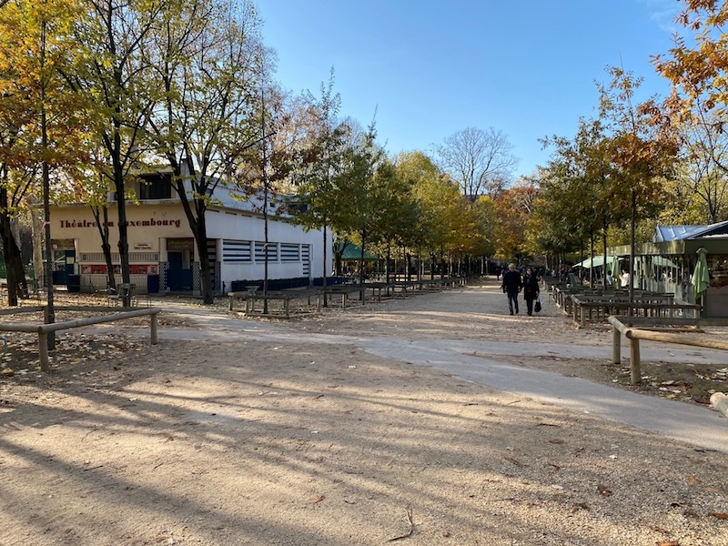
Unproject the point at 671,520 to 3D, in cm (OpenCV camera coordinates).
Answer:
(188, 152, 314)

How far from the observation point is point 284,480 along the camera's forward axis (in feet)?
12.2

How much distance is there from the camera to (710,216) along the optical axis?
3009 cm

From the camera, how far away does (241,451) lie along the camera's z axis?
431cm

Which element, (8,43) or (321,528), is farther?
(8,43)

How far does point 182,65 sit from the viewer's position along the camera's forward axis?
60.7 feet

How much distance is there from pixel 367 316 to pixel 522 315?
5.51 metres

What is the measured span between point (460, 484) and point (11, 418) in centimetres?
474

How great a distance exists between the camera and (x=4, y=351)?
28.0ft

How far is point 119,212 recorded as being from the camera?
53.7 ft

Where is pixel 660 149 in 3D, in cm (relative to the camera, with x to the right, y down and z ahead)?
(622, -259, 1075)

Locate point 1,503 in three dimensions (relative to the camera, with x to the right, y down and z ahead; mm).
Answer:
(-2411, 1533, 3404)

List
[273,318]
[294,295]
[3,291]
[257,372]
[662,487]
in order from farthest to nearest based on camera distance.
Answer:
[3,291] > [294,295] > [273,318] > [257,372] > [662,487]

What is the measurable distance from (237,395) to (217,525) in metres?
3.19

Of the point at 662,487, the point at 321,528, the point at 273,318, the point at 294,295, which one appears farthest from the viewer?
the point at 294,295

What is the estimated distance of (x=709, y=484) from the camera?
3.63 m

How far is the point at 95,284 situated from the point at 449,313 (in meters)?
18.1

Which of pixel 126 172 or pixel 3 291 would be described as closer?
pixel 126 172

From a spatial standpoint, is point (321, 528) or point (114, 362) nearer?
point (321, 528)

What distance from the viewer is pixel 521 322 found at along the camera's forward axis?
15188 mm

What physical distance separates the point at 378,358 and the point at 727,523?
5764 mm

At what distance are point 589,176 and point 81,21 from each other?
15139 millimetres

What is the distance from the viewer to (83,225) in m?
26.5
